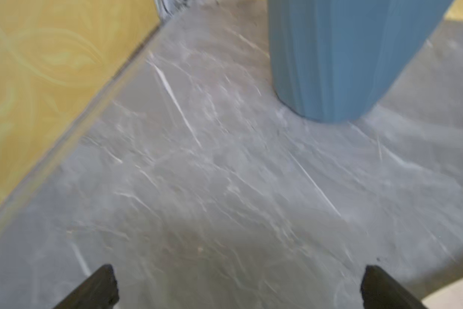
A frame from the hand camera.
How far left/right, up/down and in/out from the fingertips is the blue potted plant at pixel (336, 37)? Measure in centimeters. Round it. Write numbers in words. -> right by six centimetres / up by seven centimetres / forward by ten centimetres
